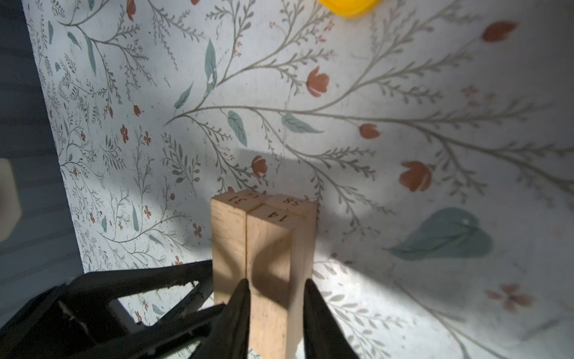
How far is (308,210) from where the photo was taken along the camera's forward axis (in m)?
0.097

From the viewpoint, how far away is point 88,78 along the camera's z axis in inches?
9.08

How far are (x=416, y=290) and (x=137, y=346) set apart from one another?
0.116m

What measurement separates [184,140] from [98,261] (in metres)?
0.352

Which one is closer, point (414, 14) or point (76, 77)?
point (414, 14)

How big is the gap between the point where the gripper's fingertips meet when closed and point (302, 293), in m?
0.017

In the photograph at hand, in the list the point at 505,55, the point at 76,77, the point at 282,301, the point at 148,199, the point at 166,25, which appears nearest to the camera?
the point at 505,55

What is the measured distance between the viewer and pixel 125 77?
7.33 inches

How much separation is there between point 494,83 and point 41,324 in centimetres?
20.1

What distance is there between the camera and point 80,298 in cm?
10.6

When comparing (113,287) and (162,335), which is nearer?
(162,335)

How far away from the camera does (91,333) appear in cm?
11.0

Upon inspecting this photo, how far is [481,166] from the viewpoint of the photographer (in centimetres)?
6.9

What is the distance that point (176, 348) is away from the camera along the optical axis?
8.4 centimetres

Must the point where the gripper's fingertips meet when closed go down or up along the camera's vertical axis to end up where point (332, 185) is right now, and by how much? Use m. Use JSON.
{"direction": "up", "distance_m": 0.046}

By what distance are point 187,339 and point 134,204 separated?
0.625 feet

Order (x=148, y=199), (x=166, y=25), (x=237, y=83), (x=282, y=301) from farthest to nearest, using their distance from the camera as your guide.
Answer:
(x=148, y=199)
(x=166, y=25)
(x=237, y=83)
(x=282, y=301)

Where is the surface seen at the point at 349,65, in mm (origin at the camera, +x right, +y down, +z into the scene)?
(31, -43, 85)

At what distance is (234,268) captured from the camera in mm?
106

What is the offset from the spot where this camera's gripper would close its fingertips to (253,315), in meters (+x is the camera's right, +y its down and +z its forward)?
(-0.012, 0.018, 0.010)

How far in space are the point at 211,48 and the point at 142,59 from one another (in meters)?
0.084

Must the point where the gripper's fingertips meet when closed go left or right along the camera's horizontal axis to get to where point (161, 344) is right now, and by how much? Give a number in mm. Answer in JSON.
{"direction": "left", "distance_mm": 46}

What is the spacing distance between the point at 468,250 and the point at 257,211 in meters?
0.084

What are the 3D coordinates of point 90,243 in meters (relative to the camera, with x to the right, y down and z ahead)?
(-0.335, 0.116, 0.359)

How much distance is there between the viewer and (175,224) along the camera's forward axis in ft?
0.612

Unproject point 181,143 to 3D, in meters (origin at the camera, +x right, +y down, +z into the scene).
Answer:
(-0.076, -0.023, 0.159)

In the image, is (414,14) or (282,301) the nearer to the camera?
(414,14)
